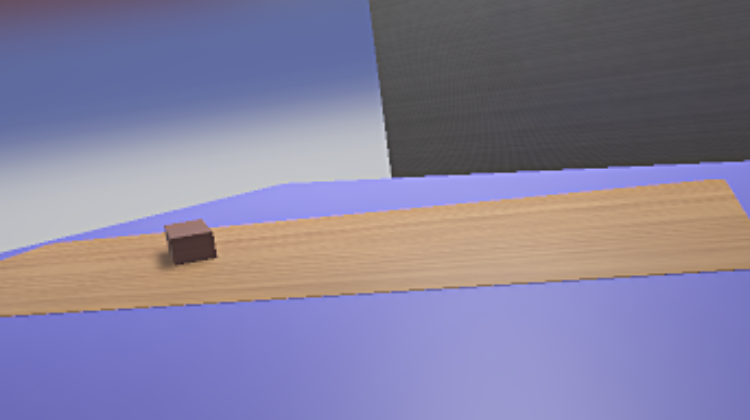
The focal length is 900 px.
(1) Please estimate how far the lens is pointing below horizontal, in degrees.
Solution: 8 degrees
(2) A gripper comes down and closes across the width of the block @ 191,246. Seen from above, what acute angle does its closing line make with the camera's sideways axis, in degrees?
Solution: 15 degrees
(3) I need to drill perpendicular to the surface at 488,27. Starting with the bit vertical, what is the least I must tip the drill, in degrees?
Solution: 90 degrees
